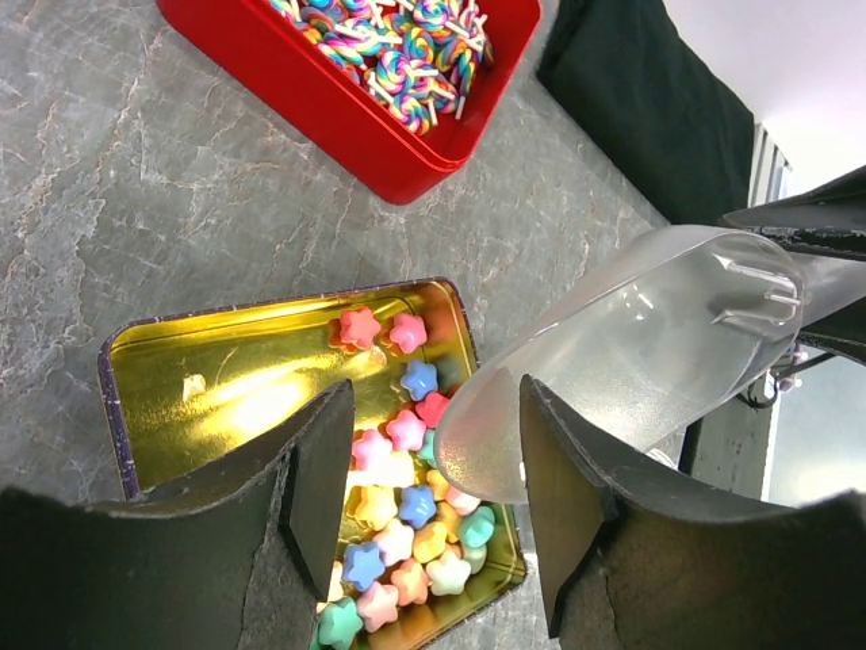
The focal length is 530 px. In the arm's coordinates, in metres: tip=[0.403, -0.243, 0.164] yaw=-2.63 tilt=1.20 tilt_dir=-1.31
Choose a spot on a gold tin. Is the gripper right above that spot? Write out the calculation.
Gold tin: at (204, 381)
Where the gripper would land: (281, 426)
Error right in the picture: about -0.041 m
Error up in the picture: about 0.019 m
Picture right, in the arm's axes = (cos(yaw), sin(yaw)) = (cos(-2.63), sin(-2.63)) = (-0.872, -0.490)
Picture up, in the arm's axes = (-sin(yaw), cos(yaw)) = (0.490, -0.872)
Move = error right * picture right + error up * picture up = -0.041 * (-0.872, -0.490) + 0.019 * (0.490, -0.872) = (0.045, 0.004) m
Goal = tip + move = (0.403, -0.243) + (0.045, 0.004) = (0.448, -0.239) m
Length of the move = sqrt(0.045^2 + 0.004^2) = 0.045 m
Lined up (within 0.02 m)? 0.045 >= 0.02, so no
